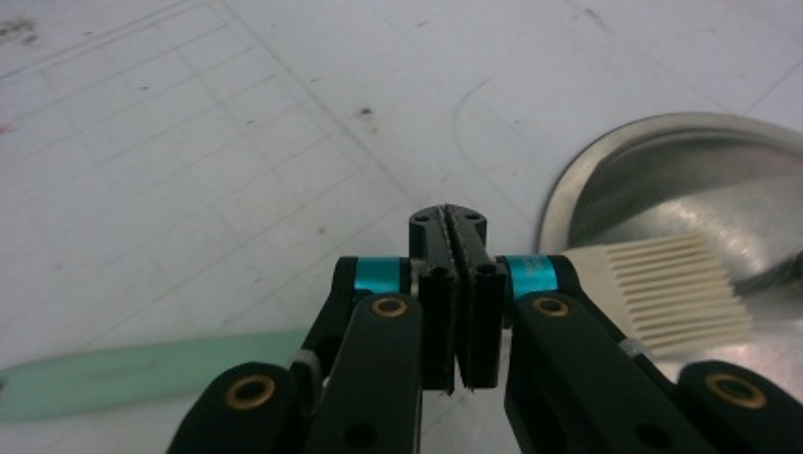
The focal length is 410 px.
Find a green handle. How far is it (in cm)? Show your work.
Pixel: (57, 386)
Edge pixels: (149, 344), (156, 398)
Span in the image = √((156 - 149)² + (398 - 344)²) = 54 px
True span ≈ 1.5 cm
Depth = focal length × true span / span in the image = 410 × 1.5 / 54 = 11.4 cm
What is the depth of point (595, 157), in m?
0.15
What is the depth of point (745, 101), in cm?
16.8
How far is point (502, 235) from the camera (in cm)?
13.7
